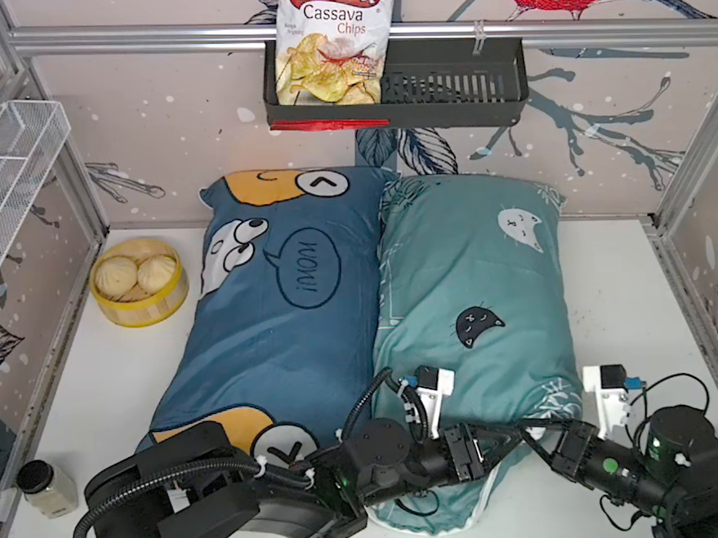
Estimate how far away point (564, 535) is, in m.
0.84
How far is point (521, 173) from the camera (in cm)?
120.2
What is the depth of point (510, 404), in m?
0.80
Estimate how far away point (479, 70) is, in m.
0.97
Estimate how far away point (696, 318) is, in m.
1.12
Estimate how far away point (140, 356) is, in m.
1.05
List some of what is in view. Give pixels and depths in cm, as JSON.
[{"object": "small black-lidded jar", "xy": [36, 474], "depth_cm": 80.0}, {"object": "yellow tub of biscuits", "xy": [136, 282], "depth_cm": 108.6}]
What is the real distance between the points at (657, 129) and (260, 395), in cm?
86.8
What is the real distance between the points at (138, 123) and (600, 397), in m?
0.90
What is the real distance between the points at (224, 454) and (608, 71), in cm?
91.2
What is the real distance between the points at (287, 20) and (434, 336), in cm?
51.4
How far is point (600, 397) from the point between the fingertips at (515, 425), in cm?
11.0
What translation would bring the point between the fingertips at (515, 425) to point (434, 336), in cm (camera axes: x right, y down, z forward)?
-8.6, -10.0, 12.3
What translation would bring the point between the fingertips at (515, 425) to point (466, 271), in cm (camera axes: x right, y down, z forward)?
-2.9, -19.7, 16.9
